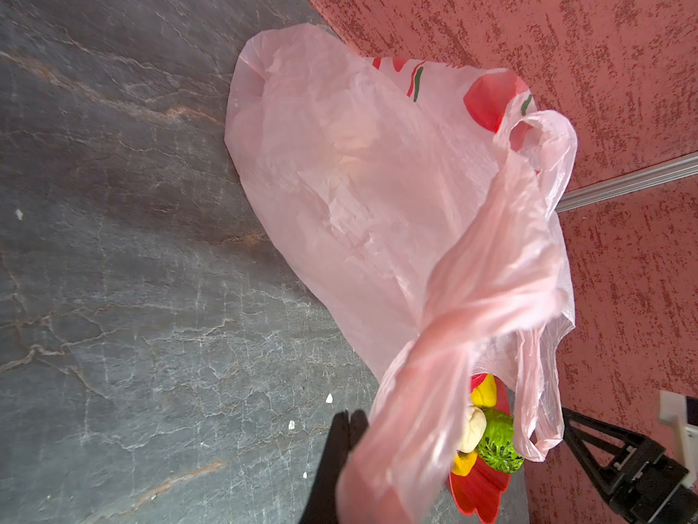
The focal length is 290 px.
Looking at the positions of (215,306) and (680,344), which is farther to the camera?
(680,344)

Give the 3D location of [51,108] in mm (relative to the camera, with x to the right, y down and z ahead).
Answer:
(-191, -92, 189)

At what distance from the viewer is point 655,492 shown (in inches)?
11.16

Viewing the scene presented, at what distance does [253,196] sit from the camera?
0.269 m

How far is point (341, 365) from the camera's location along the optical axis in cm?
32.3

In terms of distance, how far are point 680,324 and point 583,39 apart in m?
0.570

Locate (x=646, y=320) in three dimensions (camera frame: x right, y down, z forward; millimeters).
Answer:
(652, 119, 643)

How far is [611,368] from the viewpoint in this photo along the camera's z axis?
66.0 centimetres

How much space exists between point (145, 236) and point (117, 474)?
142mm

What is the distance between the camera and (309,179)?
0.219 m

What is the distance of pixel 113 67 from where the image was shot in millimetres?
219

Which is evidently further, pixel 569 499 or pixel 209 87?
pixel 569 499

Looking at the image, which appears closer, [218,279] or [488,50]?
[218,279]

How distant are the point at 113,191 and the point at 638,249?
96.7cm

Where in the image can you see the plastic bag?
[455, 317]

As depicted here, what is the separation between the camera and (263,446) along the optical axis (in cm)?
24.5

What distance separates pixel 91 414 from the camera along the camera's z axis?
175 millimetres

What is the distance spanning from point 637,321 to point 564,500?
15.86 inches
